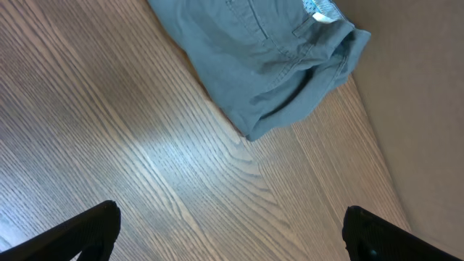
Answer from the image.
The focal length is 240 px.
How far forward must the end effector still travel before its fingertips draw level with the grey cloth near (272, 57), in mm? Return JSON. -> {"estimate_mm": 262}
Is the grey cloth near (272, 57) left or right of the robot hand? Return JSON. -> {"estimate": "right"}
